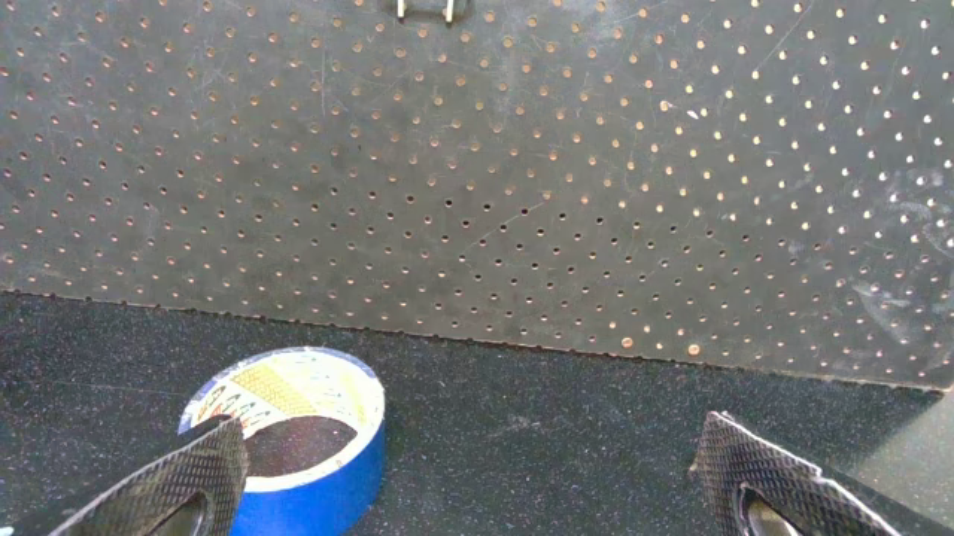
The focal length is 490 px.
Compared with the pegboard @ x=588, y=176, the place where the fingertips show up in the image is lower.
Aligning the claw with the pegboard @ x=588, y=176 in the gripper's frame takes 7.1 centimeters right and 2.5 centimeters down.
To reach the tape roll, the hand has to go left.
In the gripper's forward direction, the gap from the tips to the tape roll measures 13.2 centimeters.
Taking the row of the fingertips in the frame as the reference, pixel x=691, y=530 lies below it.
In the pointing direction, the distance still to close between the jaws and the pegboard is 24.8 centimeters.
